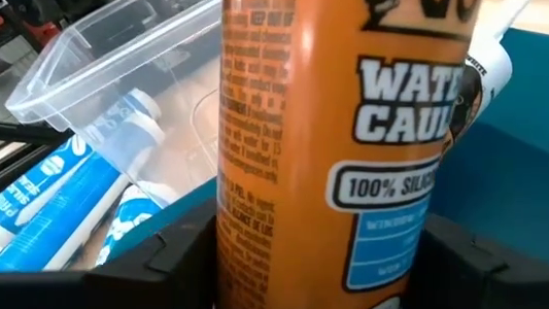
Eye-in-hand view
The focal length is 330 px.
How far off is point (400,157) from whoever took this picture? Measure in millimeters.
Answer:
About 57 millimeters from the camera.
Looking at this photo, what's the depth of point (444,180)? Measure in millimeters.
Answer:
It's roughly 204 millimeters from the lens.
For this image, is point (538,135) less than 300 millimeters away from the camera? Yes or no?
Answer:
yes
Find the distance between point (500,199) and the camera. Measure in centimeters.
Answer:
Approximately 18.3 centimeters.
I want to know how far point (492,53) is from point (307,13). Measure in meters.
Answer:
About 0.128 meters, straight-line.
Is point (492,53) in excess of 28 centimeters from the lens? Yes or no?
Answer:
no
